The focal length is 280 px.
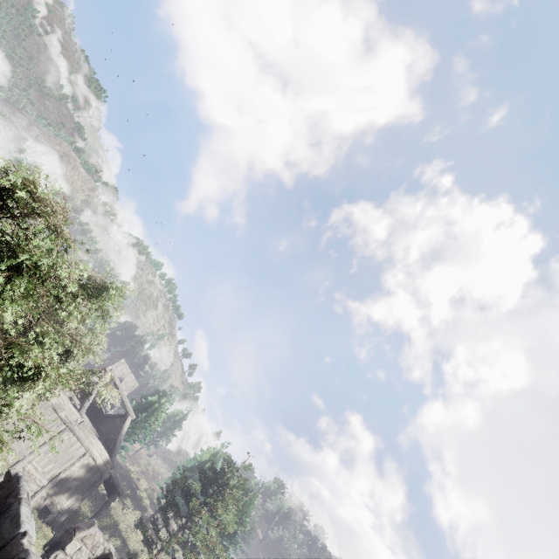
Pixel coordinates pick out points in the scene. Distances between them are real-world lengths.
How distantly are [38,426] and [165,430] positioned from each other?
6163cm

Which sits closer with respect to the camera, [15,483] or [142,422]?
[15,483]

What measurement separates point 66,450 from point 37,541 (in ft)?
15.2

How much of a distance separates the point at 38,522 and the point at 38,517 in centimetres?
35

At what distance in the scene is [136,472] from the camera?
148 ft

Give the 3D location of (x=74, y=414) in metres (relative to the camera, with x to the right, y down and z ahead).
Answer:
(-13.44, 8.86, 18.34)

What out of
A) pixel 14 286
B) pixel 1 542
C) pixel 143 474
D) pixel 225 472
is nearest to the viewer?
pixel 14 286

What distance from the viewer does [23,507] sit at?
19.5ft

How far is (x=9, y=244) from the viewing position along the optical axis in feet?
12.3

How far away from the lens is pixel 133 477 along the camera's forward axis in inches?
1604

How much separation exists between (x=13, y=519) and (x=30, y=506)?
68 cm

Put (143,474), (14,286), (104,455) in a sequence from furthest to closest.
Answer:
1. (143,474)
2. (104,455)
3. (14,286)

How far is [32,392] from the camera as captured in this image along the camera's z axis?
520 centimetres

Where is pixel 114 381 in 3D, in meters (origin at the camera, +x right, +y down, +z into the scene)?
(-14.19, 8.77, 24.09)

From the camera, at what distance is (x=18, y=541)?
5.29 m

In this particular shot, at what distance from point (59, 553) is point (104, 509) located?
14154mm

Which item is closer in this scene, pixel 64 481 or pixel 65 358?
pixel 65 358

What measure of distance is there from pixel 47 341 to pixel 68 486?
65.0 ft

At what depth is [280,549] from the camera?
68062 millimetres

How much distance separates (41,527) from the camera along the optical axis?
1680cm

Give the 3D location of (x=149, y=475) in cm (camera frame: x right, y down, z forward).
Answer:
(-2351, 3554, 5066)

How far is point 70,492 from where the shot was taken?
18.3 m

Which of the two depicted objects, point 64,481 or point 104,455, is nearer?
point 64,481
